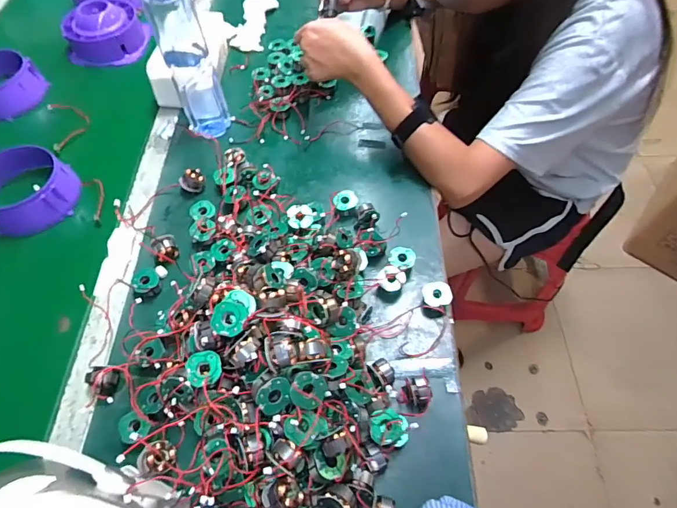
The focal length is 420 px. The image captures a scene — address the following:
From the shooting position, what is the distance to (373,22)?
828mm

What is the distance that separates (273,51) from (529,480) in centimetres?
111.5

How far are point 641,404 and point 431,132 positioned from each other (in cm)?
120.1

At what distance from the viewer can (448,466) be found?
1.364ft

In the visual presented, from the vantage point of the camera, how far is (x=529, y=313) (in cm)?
126.2

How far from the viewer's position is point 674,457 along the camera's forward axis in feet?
3.442

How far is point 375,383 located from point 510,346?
88.4 centimetres

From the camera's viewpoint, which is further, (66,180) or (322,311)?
(66,180)

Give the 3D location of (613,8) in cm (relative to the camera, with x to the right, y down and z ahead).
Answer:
(34.1, -30.3, 51.9)

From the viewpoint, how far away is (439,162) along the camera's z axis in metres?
0.575

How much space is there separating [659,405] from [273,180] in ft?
4.282

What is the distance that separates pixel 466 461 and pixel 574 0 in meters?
0.584

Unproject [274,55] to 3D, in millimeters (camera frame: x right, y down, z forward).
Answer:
(-111, -344, 737)

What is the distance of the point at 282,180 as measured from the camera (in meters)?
0.621

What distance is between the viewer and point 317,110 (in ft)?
2.276

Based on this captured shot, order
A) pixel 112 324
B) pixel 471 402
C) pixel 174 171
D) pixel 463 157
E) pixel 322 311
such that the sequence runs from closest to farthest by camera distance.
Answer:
pixel 322 311 < pixel 112 324 < pixel 463 157 < pixel 174 171 < pixel 471 402

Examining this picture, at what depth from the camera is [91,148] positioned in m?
1.322

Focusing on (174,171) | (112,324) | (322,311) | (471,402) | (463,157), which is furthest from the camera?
(471,402)

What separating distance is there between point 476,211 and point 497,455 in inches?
25.20

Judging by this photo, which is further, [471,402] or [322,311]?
[471,402]

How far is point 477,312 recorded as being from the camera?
1.264 meters

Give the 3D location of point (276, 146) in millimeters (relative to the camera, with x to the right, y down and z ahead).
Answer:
(-95, -166, 653)

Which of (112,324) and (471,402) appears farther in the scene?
(471,402)
